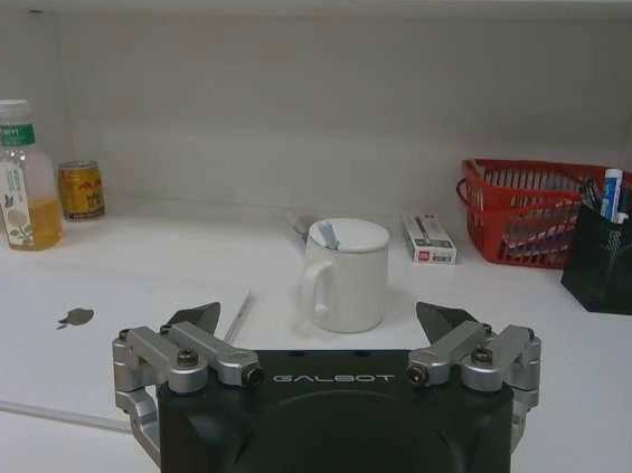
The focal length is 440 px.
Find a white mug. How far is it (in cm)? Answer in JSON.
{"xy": [343, 274], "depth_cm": 43.3}
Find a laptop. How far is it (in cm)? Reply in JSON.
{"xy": [72, 315], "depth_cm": 44.8}
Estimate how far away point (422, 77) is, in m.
0.706
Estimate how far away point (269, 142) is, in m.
0.781
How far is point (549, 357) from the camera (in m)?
0.427
